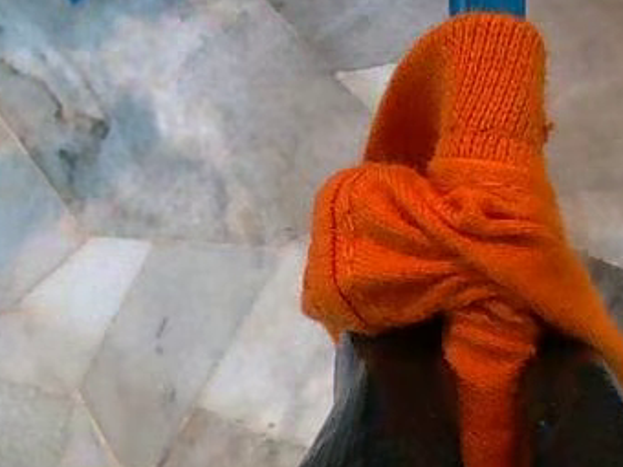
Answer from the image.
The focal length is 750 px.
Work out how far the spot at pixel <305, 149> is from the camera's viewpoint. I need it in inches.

Roughly 29.3 inches.

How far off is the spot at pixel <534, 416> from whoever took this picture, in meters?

Roughly 0.067 meters.

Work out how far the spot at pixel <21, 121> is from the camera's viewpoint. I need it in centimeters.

Roughly 83.5 centimeters.

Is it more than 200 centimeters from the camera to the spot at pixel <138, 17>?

No.

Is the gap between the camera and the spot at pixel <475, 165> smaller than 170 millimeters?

Yes.

